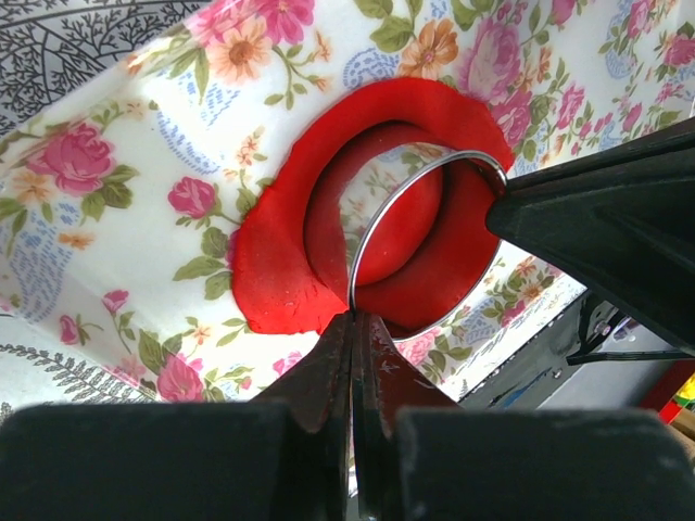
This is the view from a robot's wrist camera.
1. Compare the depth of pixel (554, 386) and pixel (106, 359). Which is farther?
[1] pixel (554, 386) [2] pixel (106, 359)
1
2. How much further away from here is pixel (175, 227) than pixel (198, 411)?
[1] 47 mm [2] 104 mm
2
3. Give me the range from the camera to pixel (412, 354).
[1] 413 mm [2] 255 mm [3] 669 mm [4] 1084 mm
2
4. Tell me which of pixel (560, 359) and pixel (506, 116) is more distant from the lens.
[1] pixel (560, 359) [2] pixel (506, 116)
1
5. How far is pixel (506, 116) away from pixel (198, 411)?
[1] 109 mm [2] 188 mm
2
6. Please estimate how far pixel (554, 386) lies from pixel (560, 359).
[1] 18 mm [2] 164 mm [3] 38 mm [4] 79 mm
3
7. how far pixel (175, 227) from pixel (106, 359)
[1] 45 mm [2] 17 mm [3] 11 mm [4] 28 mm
1
